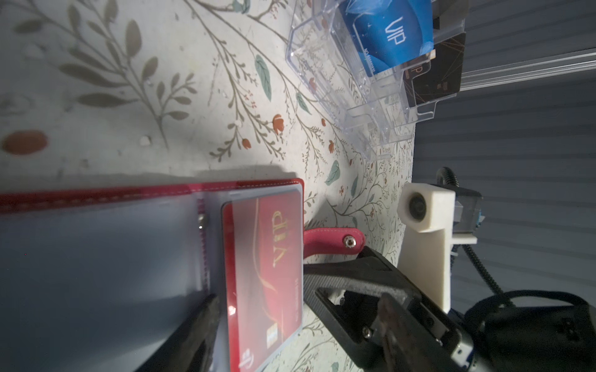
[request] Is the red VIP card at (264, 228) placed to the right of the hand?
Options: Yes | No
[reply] No
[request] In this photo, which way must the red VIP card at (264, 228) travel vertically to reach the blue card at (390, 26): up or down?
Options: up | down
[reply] up
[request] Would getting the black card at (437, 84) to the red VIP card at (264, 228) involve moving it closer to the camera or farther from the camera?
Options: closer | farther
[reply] closer
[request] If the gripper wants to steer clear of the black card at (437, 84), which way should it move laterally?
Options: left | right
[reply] left
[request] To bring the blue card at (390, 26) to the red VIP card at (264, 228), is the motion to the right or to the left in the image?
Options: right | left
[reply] left
